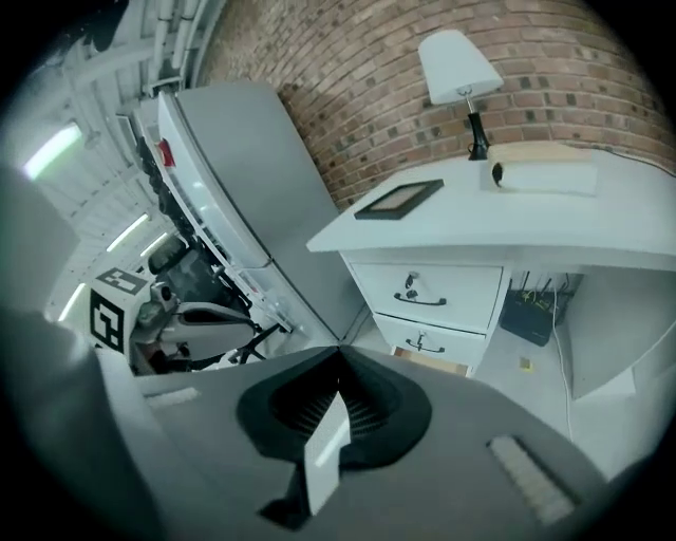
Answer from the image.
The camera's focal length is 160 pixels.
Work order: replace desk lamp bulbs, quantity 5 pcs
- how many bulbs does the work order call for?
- 5 pcs
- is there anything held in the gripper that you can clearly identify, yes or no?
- No, nothing I can clearly identify is being held.
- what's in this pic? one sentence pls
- A fisheye view over a gripper shows a white desk with a lamp and drawers, next to a tall grey and white fridge-like cabinet against a brick wall.
- In this picture, how far from the camera is the point near <434, 362>? Tell me briefly.
- Around 52.7 cm.
- camera to the spot at pixel <220, 291> distance pls
Tell me briefly.
- Around 106.7 cm.
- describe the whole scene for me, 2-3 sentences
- The camera looks past a grey mount with a black part and a pale blade at a white desk carrying a table lamp, a dark-framed flat item and a pale box or book. A tall grey and white fridge-like unit stands to the left of the desk, with a brick wall behind. Further left are chairs, black and white square markers and bright ceiling lights.
- From the camera, how far is the spot at pixel <457, 197>? Tell me briefly.
- Depth: 19.1 cm.
